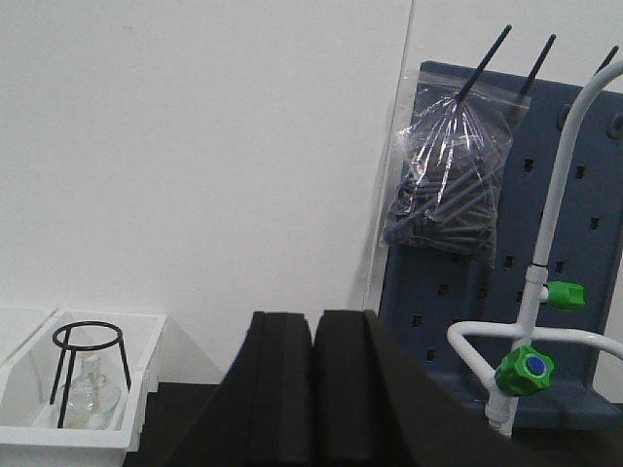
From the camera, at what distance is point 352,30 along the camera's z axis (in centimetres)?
71.7

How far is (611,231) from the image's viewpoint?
81.1 centimetres

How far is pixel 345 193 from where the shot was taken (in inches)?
30.07

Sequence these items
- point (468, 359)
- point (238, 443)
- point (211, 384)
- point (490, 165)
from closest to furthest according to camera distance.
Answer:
1. point (238, 443)
2. point (468, 359)
3. point (490, 165)
4. point (211, 384)

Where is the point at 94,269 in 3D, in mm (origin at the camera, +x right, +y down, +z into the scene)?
(-324, 78, 730)

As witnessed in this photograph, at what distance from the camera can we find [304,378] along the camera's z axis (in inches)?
3.46

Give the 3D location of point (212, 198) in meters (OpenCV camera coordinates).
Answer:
(-0.148, -0.030, 0.735)

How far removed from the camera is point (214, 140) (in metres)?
0.719

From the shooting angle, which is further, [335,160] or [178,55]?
[335,160]

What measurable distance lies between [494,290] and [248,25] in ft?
1.862

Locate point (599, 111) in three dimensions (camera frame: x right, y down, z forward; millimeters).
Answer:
(462, -172, 773)

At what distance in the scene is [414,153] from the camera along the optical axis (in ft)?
2.324

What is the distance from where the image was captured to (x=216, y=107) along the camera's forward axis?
2.330ft

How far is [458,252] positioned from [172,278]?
439 mm

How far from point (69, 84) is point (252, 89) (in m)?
0.252

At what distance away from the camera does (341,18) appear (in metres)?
0.711

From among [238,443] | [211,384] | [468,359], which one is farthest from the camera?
[211,384]

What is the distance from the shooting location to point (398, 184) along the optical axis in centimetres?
70.4

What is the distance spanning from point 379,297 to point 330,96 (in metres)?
0.330

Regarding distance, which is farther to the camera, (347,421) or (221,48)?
(221,48)

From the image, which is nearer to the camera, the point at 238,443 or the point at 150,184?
the point at 238,443

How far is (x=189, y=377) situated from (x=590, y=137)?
2.466 ft

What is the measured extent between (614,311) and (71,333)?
0.875m
